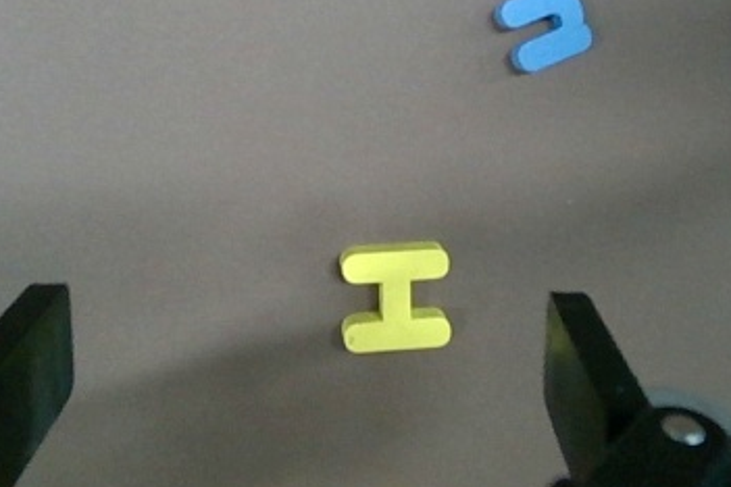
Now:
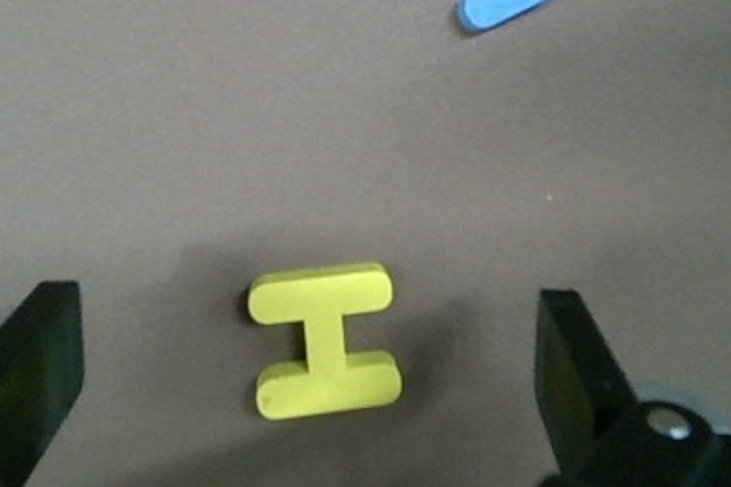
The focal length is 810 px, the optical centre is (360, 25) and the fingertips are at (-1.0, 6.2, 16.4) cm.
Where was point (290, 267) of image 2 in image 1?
[369, 238]
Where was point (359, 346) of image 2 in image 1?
[421, 303]
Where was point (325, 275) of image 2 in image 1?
[398, 250]
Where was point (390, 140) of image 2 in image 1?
[452, 150]
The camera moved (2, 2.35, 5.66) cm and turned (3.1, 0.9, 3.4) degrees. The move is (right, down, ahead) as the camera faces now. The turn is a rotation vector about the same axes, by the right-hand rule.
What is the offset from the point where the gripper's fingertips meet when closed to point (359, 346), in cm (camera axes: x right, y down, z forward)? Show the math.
Match in image 1: (421, 303)
Lens distortion: small
With the camera's turn undone = (421, 303) rotated by (-3.1, -0.9, -3.4) degrees = (427, 349)
Parallax in x = 427 − 359 = 68 px
Pixels from centre = 427 − 360 = 67 px
Depth = (focal length × move right − pixels from centre × move ahead) / parallax = (810 × 2 − 67 × 5.66) / 68 = (1620 − 379.22) / 68 = 1240.78 / 68 = 18.2 cm
Right of the camera = (x − centre x) × depth / focal length = (359 − 360) × 18.2 / 810 = 0.0 cm
Down from the camera = (y − centre y) × depth / focal length = (346 − 25) × 18.2 / 810 = 7.2 cm
From the fingertips = (right, down, depth) − fingertips = (0.0, 7.2, 18.2) − (-1.0, 6.2, 16.4) = (1.0, 1.0, 1.8) cm
Would the fingertips close on that exact spot? no
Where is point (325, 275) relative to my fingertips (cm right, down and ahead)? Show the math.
Match in image 1: (398, 250)
Lens distortion: small
With the camera's turn undone = (398, 250) rotated by (-3.1, -0.9, -3.4) degrees = (401, 295)
Parallax in x = 401 − 325 = 76 px
Pixels from centre = 401 − 360 = 41 px
Depth = (focal length × move right − pixels from centre × move ahead) / parallax = (810 × 2 − 41 × 5.66) / 76 = (1620 − 232.06) / 76 = 1387.94 / 76 = 18.3 cm
Right of the camera = (x − centre x) × depth / focal length = (325 − 360) × 18.3 / 810 = -0.8 cm
Down from the camera = (y − centre y) × depth / focal length = (275 − 25) × 18.3 / 810 = 5.6 cm
From the fingertips = (right, down, depth) − fingertips = (-0.8, 5.6, 18.3) − (-1.0, 6.2, 16.4) = (0.2, -0.6, 1.9) cm
Would the fingertips close on that exact spot? no
